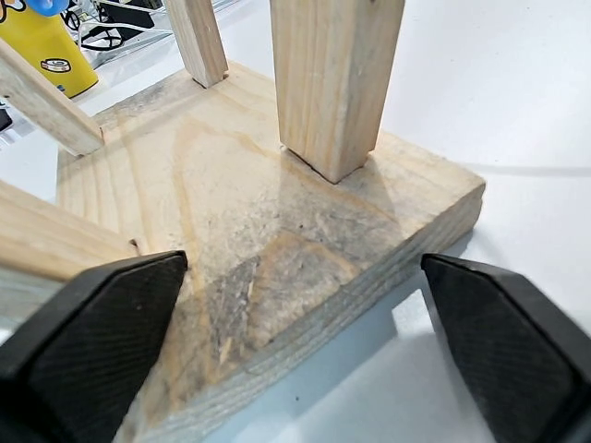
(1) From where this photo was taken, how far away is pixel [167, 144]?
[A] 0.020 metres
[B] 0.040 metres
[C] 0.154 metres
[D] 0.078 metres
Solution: C
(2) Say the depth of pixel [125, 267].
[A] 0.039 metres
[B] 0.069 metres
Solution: B
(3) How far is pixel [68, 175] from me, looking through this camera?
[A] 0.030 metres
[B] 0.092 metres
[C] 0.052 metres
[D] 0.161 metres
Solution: D
